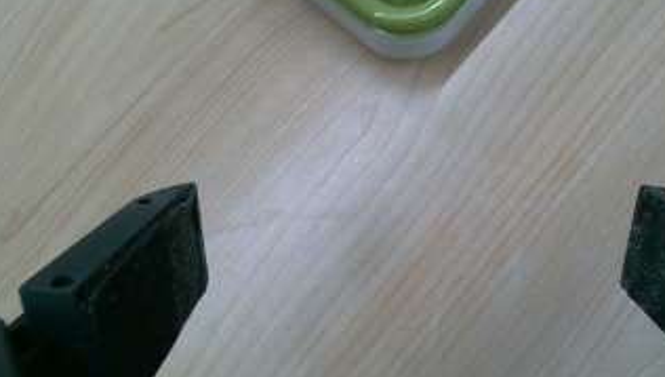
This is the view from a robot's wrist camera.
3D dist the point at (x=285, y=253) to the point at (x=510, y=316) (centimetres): 9
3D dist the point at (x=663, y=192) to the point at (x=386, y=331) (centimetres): 11
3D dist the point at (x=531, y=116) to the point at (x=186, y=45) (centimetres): 14
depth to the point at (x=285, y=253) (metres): 0.18
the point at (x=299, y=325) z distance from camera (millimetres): 179
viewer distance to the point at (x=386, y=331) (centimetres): 17
